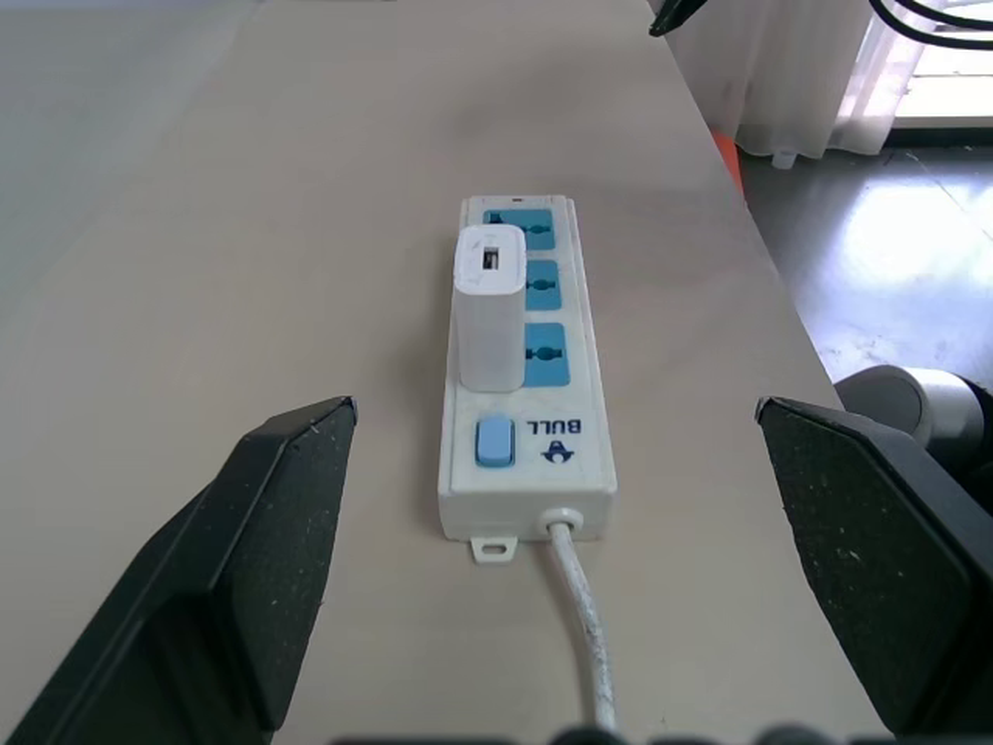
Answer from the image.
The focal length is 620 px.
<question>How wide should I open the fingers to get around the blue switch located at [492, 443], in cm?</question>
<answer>1.3 cm</answer>
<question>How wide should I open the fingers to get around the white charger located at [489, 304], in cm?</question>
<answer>2.3 cm</answer>
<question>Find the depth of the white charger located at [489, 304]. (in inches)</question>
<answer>7.5 in</answer>
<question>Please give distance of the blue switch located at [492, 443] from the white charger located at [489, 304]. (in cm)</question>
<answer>4.5 cm</answer>
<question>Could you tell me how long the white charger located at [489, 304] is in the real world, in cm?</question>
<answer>5.7 cm</answer>
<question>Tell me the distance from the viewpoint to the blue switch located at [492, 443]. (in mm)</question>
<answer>200 mm</answer>
